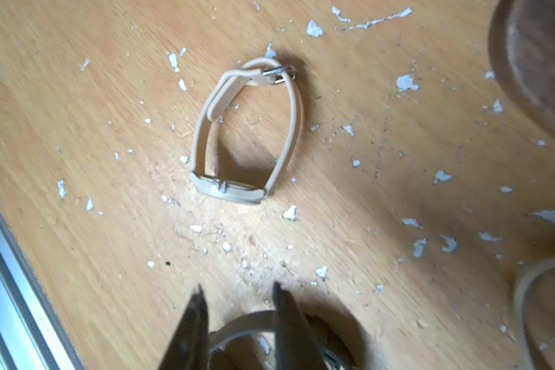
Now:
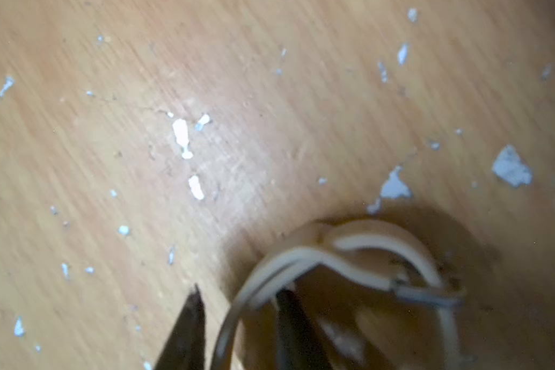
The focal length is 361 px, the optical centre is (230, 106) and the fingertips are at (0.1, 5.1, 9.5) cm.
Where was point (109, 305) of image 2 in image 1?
[142, 168]
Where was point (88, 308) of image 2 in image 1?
[130, 175]
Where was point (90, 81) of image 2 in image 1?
[128, 49]
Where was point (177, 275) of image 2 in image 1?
[176, 135]
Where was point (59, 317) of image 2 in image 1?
[114, 187]
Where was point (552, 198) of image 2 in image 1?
[332, 37]
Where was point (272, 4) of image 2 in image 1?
out of view
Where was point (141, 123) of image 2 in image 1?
[154, 61]
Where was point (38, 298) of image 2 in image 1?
[102, 180]
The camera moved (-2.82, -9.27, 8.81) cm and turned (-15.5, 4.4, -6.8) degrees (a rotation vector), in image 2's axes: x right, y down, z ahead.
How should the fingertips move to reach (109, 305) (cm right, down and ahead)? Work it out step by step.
Same point in image 1: (142, 168)
Lens distortion: small
With the camera's turn undone = (142, 168) rotated by (15.5, -4.4, 6.8) degrees = (111, 57)
Shift in y = 57 − 305 = -248 px
Pixels from centre = 57 − 106 = -49 px
Depth = (focal length × move down − pixels from centre × move ahead) ÷ shift = (361 × (-9.27) − (-49) × 8.81) ÷ (-248) = (-3346.47 − (-431.69)) ÷ (-248) = -2914.78 ÷ (-248) = 11.8 cm
Right of the camera ≈ -4.0 cm
Down from the camera ≈ 6.1 cm
From the fingertips = (right, down, depth) − fingertips = (-4.0, 6.1, 11.8) − (0.1, 5.1, 9.5) = (-4.1, 1.0, 2.3) cm
Is that point where the fingertips would close? no
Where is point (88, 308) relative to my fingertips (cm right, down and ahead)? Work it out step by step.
Same point in image 1: (130, 175)
Lens distortion: small
With the camera's turn undone = (130, 175) rotated by (15.5, -4.4, 6.8) degrees = (99, 63)
Shift in y = 63 − 308 = -245 px
Pixels from centre = 63 − 106 = -43 px
Depth = (focal length × move down − pixels from centre × move ahead) ÷ shift = (361 × (-9.27) − (-43) × 8.81) ÷ (-245) = (-3346.47 − (-378.83)) ÷ (-245) = -2967.64 ÷ (-245) = 12.1 cm
Right of the camera ≈ -4.8 cm
Down from the camera ≈ 6.3 cm
From the fingertips = (right, down, depth) − fingertips = (-4.8, 6.3, 12.1) − (0.1, 5.1, 9.5) = (-4.9, 1.2, 2.6) cm
Is that point where the fingertips would close? no
